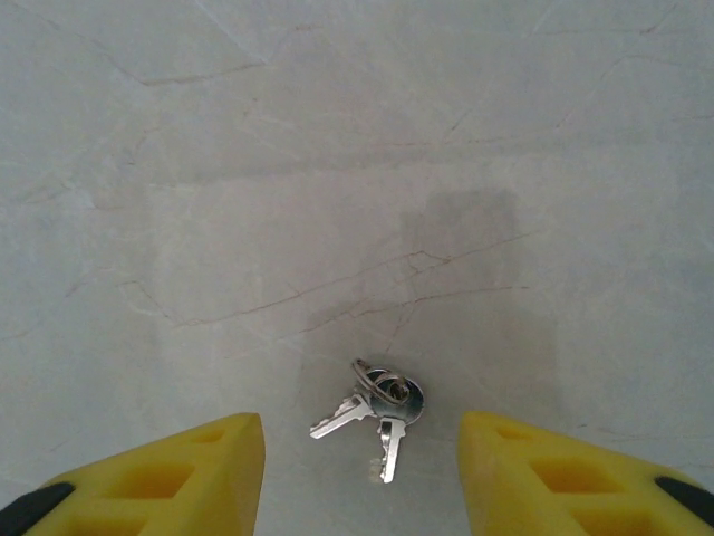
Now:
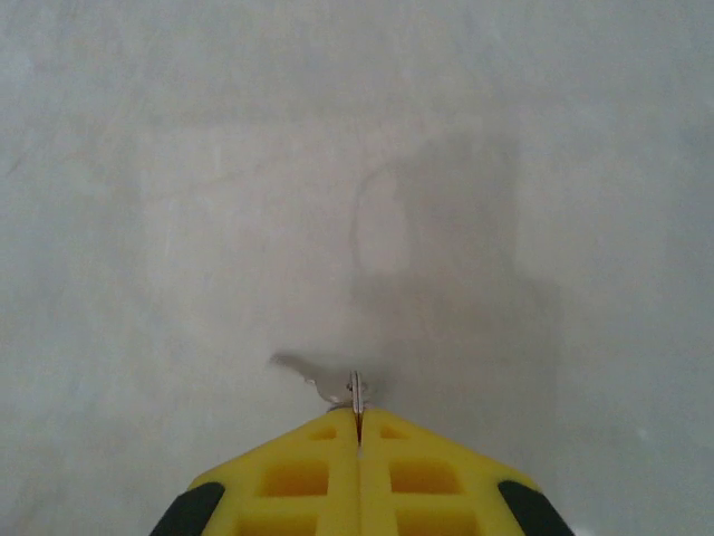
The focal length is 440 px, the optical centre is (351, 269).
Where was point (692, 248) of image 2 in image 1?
[707, 371]
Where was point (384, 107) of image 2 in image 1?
[415, 244]
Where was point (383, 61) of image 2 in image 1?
[412, 205]
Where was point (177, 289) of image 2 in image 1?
[222, 404]
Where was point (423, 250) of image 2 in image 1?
[455, 371]
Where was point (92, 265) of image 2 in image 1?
[141, 380]
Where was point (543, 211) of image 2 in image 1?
[565, 336]
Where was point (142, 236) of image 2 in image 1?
[189, 354]
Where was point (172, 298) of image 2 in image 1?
[217, 412]
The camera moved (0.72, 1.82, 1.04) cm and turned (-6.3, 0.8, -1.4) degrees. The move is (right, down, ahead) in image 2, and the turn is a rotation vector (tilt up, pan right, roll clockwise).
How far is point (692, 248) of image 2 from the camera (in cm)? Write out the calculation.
Match in image 1: (707, 371)
Lens distortion: small
Corrected for the turn = (707, 371) rotated by (6.3, -0.8, 1.4) degrees = (688, 329)
Parallax in y = 329 − 248 = 81 px
Pixels from centre = 329 − 269 = 60 px
Depth = (focal length × move down − pixels from centre × move ahead) ÷ parallax = (440 × 1.82 − 60 × 1.04) ÷ 81 = (800.8 − 62.4) ÷ 81 = 738.4 ÷ 81 = 9.1 cm
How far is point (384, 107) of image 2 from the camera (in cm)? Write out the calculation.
Match in image 1: (415, 244)
Lens distortion: small
Corrected for the turn = (415, 244) rotated by (6.3, -0.8, 1.4) degrees = (411, 197)
Parallax in y = 197 − 107 = 90 px
Pixels from centre = 197 − 269 = -72 px
Depth = (focal length × move down − pixels from centre × move ahead) ÷ parallax = (440 × 1.82 − (-72) × 1.04) ÷ 90 = (800.8 − (-74.88)) ÷ 90 = 875.68 ÷ 90 = 9.7 cm
